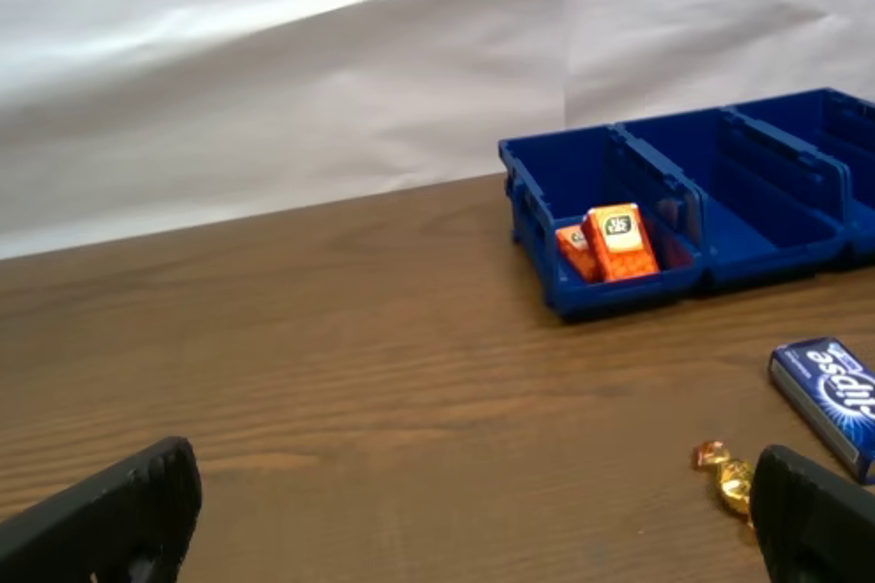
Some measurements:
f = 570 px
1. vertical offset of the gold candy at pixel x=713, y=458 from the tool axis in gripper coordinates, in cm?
The gripper should go 13.6 cm down.
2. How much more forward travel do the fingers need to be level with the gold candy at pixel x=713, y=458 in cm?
Roughly 14.6 cm.
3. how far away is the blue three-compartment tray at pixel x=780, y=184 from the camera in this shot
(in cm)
42.5 cm or so.
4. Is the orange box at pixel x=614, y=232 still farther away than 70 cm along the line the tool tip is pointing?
No.
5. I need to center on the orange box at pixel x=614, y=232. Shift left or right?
The answer is right.
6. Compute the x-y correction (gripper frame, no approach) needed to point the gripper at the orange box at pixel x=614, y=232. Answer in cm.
Go 8.4 cm right and 8.1 cm down.
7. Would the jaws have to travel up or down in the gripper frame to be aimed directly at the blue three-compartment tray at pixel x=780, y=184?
Move down.
